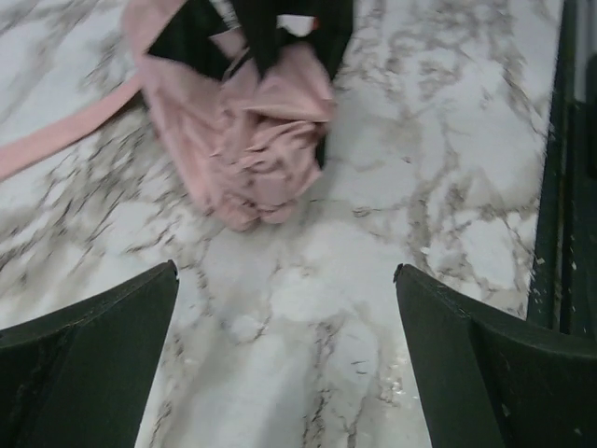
Operator: teleop check: sideways distance from claw to the strap at (20, 154)?
Robot: 20.1cm left.
Operator: By how much should the gripper move forward to bring its tips level with the strap at (20, 154)?
Robot: 13.2cm.
